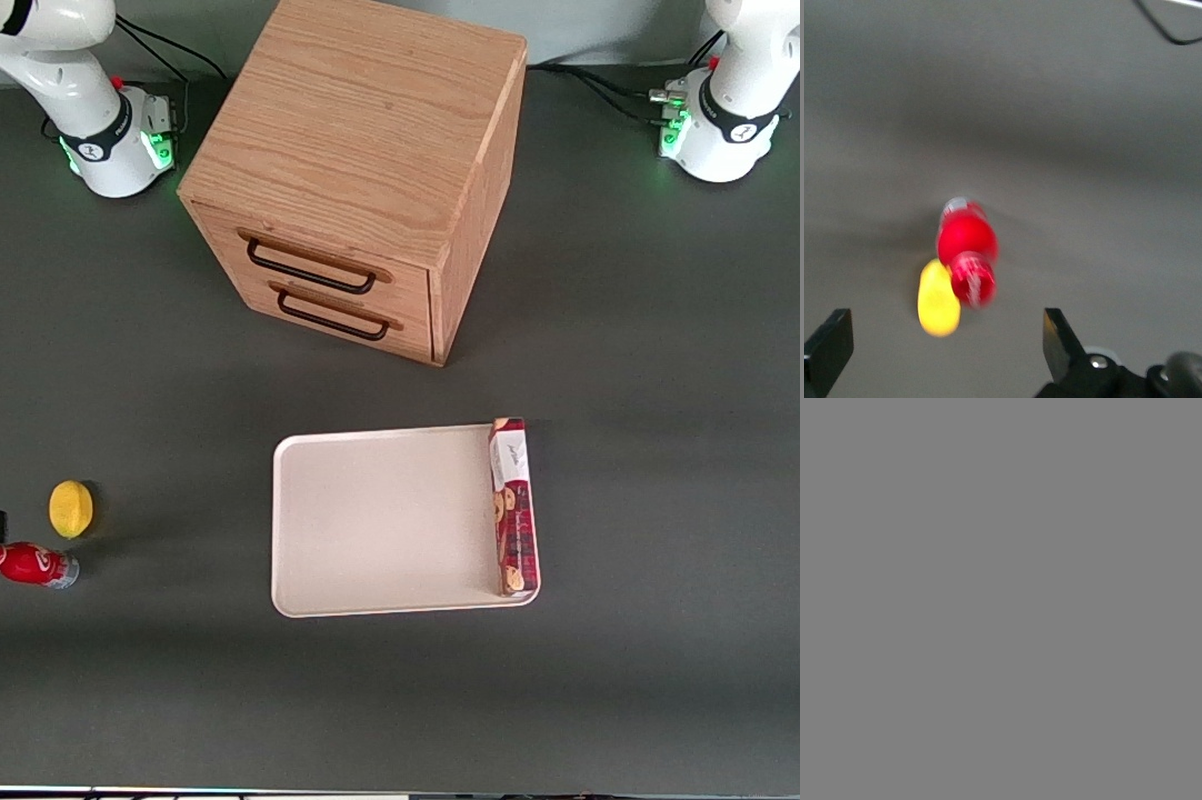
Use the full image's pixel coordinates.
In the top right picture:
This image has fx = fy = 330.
the bottle at column 966, row 240 fingertip range ... 88 mm.
